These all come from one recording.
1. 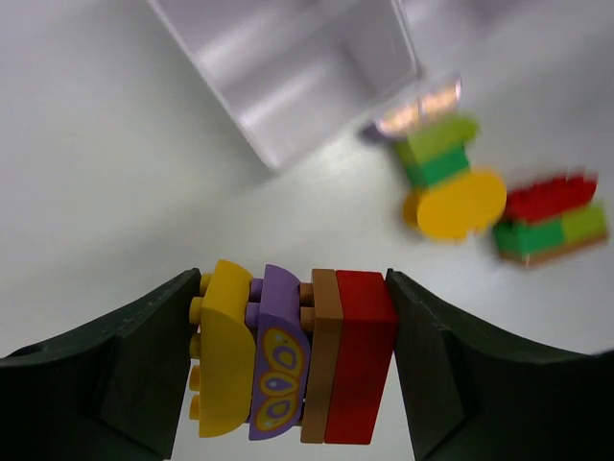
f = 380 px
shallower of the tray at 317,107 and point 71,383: Point 71,383.
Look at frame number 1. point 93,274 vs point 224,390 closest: Point 224,390.
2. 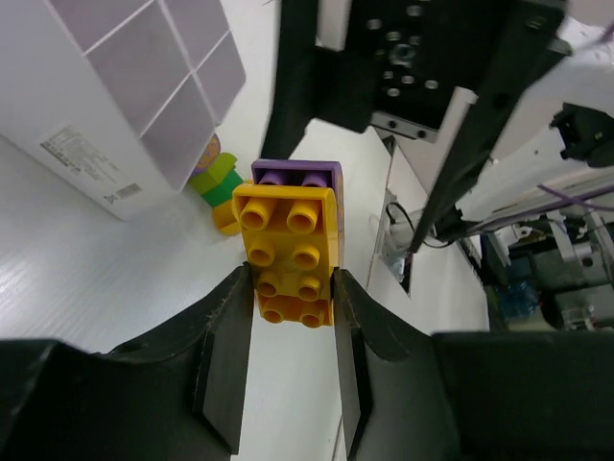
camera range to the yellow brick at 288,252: 134 mm.
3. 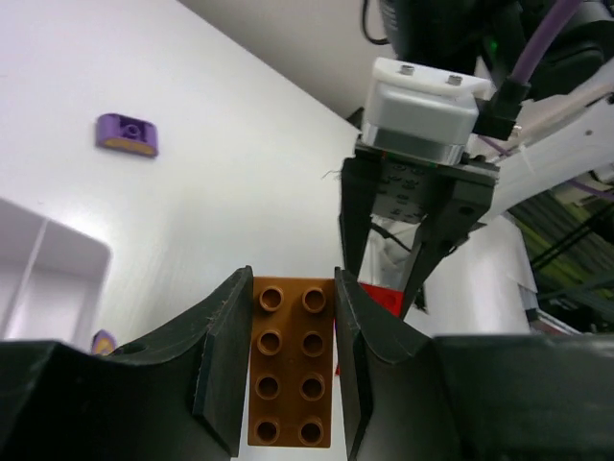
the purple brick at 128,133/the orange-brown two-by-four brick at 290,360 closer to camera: The orange-brown two-by-four brick.
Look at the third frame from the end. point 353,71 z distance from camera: 257 mm.
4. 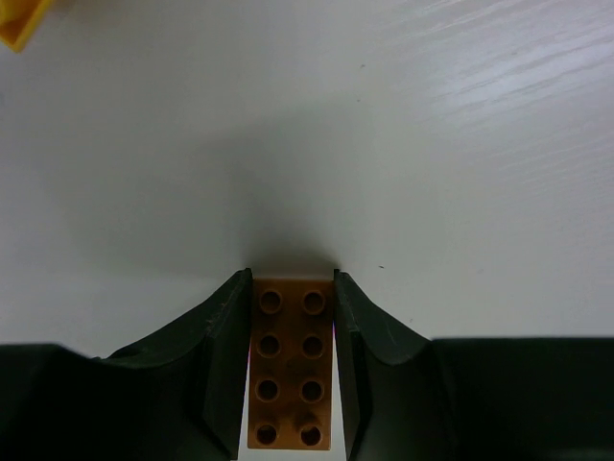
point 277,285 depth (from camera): 140 mm.
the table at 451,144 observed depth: 113 mm.
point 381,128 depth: 110 mm.
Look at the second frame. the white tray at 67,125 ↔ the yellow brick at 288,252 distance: 198 mm.
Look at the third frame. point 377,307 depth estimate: 101 mm.
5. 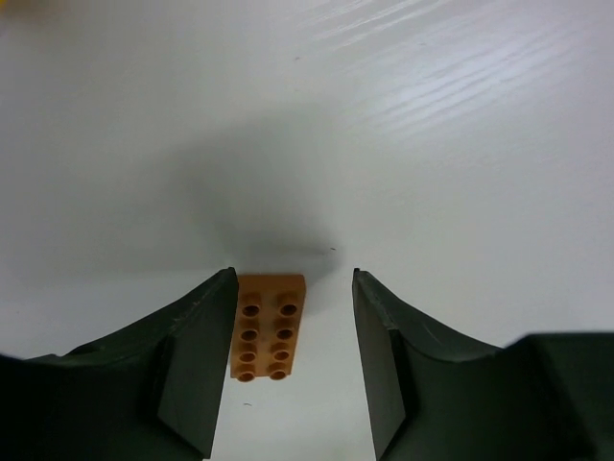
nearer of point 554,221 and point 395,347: Point 395,347.
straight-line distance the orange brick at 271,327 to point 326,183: 71 mm.
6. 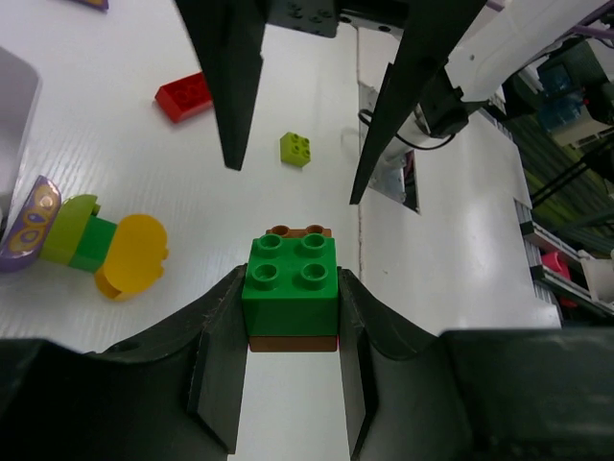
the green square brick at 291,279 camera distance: 126 mm.
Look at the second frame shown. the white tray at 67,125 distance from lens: 241 mm.
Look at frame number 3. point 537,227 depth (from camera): 3758 mm.
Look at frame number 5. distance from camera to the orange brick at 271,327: 168 mm.
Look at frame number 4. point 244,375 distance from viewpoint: 124 mm.
